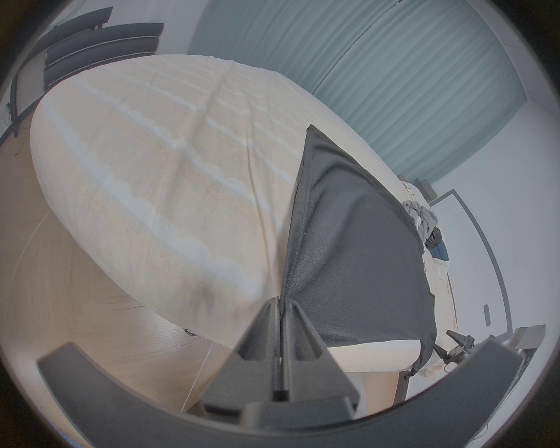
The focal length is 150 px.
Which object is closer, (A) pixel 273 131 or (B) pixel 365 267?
(B) pixel 365 267

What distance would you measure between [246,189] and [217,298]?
0.10m

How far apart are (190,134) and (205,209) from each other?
103mm

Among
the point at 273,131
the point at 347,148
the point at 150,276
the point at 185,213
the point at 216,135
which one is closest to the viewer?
the point at 150,276

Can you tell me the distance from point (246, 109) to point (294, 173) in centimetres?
16.1

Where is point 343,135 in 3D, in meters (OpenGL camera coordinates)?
(0.286, 0.394, -0.578)

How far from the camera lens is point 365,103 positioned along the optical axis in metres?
1.09

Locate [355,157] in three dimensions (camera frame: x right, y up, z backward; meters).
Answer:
(0.272, 0.240, -0.477)

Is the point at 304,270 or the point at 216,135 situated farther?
the point at 216,135

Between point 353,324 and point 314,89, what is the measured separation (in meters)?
1.74

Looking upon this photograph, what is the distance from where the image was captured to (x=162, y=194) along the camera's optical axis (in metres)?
0.10

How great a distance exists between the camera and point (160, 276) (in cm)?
8.6

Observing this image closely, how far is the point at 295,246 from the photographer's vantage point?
14.1 cm

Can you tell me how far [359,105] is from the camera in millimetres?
1120

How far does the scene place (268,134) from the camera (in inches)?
9.04

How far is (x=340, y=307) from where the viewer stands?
0.14 m

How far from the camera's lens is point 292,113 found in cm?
35.2

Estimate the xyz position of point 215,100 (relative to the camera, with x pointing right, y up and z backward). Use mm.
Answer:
(-108, 212, -202)

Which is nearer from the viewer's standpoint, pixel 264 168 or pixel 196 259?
pixel 196 259

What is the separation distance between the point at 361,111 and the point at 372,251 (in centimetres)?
162.8

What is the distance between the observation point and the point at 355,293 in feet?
0.54

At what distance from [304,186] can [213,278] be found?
0.15m

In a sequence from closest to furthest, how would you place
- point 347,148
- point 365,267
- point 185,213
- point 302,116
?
point 185,213
point 365,267
point 302,116
point 347,148
